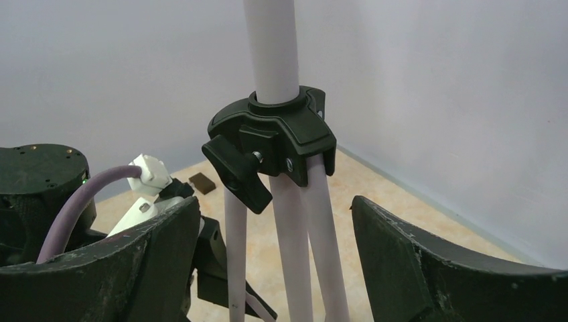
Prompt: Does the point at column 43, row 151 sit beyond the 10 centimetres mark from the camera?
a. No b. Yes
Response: b. Yes

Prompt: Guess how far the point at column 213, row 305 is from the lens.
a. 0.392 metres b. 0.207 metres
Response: a. 0.392 metres

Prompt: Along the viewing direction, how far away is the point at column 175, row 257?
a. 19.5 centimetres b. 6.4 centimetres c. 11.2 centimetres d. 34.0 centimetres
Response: c. 11.2 centimetres

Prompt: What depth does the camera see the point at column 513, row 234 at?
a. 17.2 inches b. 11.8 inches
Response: a. 17.2 inches

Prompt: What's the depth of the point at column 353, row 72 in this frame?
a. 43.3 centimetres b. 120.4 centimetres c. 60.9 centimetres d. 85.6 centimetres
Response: c. 60.9 centimetres

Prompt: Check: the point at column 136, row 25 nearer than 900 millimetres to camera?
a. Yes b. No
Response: a. Yes

